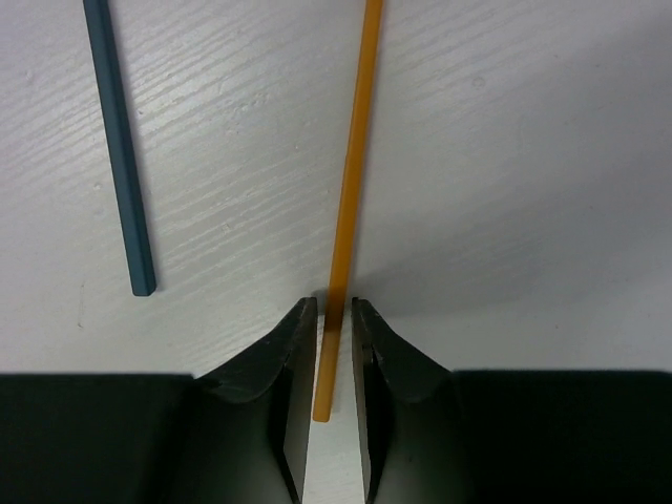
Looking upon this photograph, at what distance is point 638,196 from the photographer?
0.128 metres

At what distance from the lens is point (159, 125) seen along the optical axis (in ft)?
0.434

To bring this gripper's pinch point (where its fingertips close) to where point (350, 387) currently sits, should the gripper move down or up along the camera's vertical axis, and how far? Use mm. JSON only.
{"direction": "down", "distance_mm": 32}

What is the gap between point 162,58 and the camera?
0.412ft

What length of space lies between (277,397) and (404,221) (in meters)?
0.086

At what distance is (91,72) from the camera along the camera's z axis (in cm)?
12.9

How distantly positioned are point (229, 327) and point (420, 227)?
0.258 ft

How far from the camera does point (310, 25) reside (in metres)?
0.120

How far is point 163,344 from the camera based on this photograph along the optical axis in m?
0.159

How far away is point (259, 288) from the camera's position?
0.148 m

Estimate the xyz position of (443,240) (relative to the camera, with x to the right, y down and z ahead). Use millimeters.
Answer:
(37, -3, 138)

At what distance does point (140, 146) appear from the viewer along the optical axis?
5.31 inches

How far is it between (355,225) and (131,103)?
8.2cm

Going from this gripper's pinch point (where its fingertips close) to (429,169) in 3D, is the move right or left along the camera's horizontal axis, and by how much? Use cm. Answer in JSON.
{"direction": "right", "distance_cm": 3.1}

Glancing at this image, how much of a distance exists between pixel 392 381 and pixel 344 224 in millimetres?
72

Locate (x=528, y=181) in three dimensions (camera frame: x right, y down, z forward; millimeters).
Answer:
(62, -22, 129)

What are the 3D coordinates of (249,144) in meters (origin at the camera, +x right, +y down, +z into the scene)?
(-0.026, -0.034, 0.132)

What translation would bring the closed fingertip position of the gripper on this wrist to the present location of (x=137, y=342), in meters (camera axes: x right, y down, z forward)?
(-0.076, 0.015, 0.011)

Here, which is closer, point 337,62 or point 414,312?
point 337,62

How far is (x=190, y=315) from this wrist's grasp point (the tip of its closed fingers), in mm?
53

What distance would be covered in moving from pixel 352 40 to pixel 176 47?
53mm

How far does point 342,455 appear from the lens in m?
0.170

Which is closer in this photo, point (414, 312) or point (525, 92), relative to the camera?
point (525, 92)
